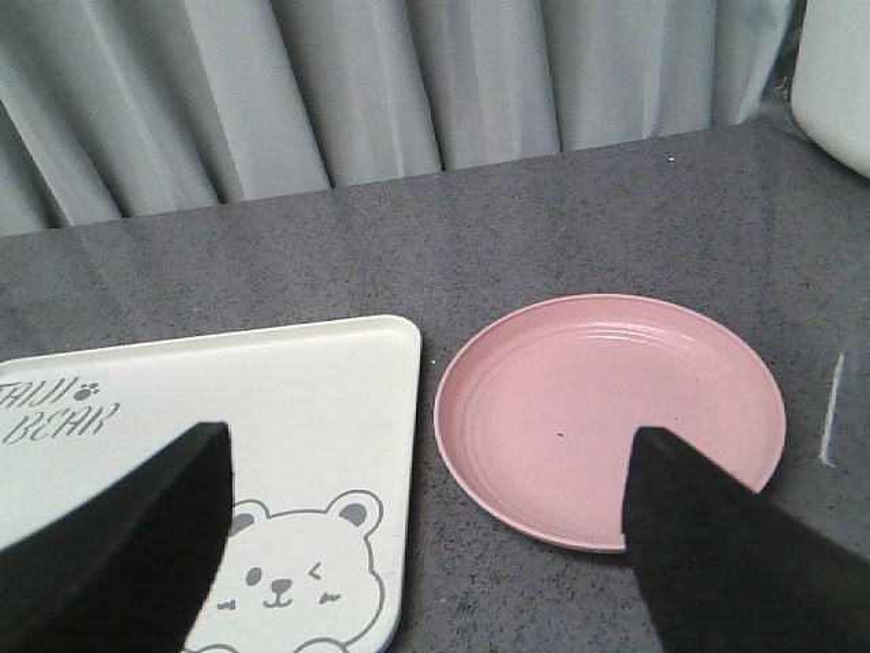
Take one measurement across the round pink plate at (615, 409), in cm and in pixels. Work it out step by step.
True size ≈ 19.5 cm
Opposite edges: (459, 479), (751, 350)
Apparent size = √((751 − 459)² + (479 − 350)²) = 319 px
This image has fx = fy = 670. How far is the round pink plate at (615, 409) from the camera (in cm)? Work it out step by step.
Distance from the camera = focal length × true size / apparent size = 670 × 19.5 / 319 = 41.0 cm
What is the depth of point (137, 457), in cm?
47.0
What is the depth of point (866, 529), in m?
0.342
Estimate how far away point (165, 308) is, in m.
0.621
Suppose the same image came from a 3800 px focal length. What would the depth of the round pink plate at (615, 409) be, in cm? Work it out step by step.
Distance from the camera = focal length × true size / apparent size = 3800 × 19.5 / 319 = 232.3 cm
